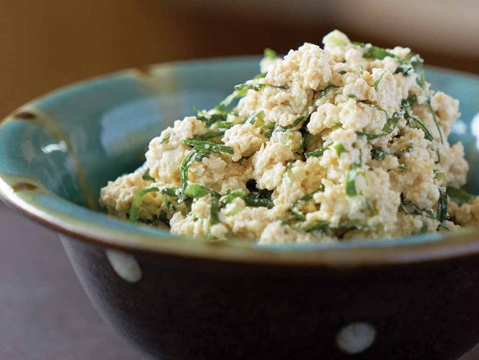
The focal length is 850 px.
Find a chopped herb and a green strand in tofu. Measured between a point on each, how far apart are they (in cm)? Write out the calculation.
Chopped herb: at (186, 164), depth ≈ 22.9 cm
Green strand in tofu: at (210, 146), depth ≈ 22.8 cm
Gap in the image plane ≈ 0.8 cm
Depth gap = 22.9 - 22.8 = 0.1 cm
Distance = sqrt(gap in the image plane^2 + depth gap^2) = sqrt(0.8^2 + 0.1^2) = 0.8 cm
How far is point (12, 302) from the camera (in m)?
0.27
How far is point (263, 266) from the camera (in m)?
0.17
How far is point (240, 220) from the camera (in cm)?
20.8
